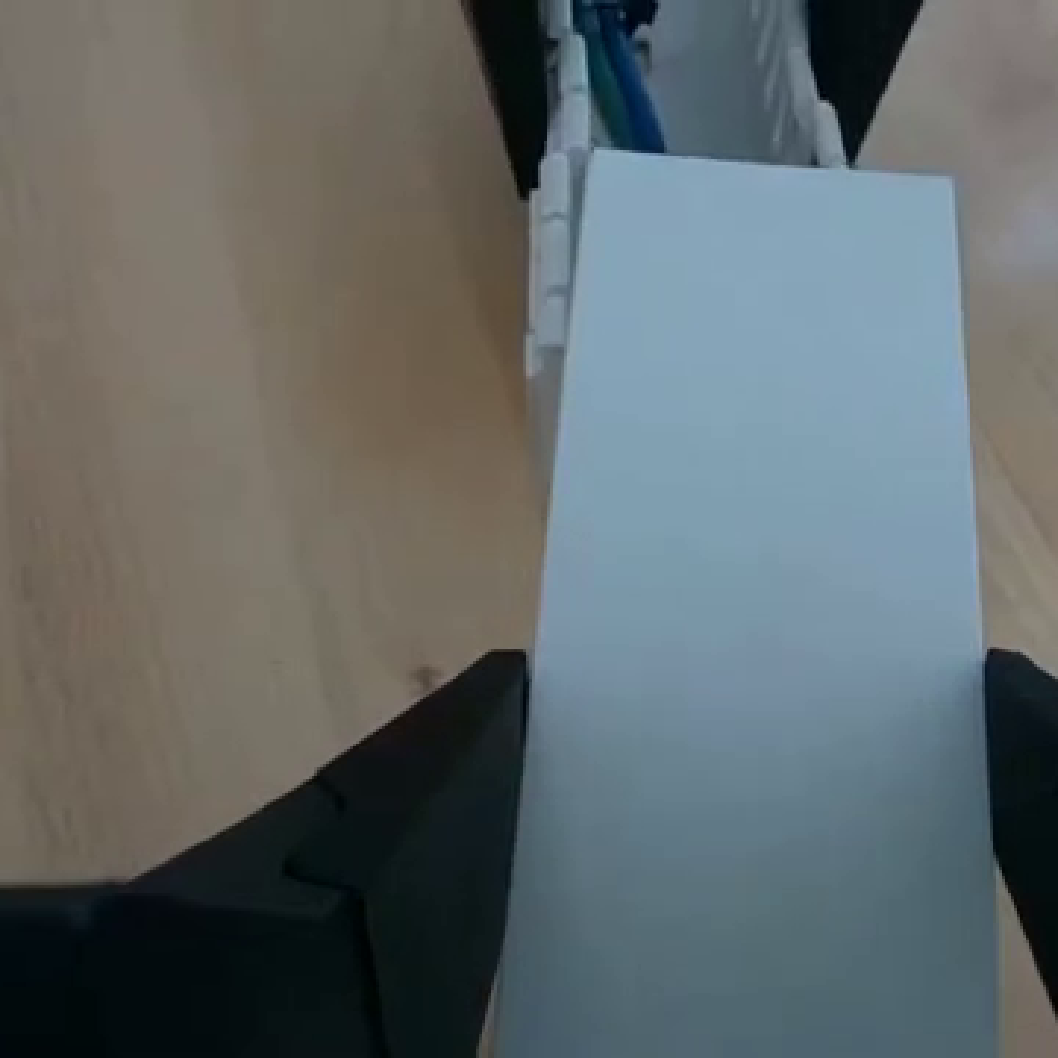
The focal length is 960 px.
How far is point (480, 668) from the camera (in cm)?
10.0
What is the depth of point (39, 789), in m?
0.143
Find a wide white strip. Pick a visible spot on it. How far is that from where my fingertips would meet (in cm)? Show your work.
Where the fingertips would meet: pixel (741, 696), depth ~ 10.9 cm
Wide white strip: pixel (753, 886), depth ~ 9.9 cm
Forward = object depth - fingertip depth = 9.9 - 10.9 = -1.0 cm
Right of the fingertips ~ 0.0 cm
Down from the fingertips ~ 1.8 cm
Total distance = sqrt(forward**2 + right**2 + down**2) = sqrt((-1.0)**2 + 0.0**2 + 1.8**2) = 2.1 cm
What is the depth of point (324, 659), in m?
0.158
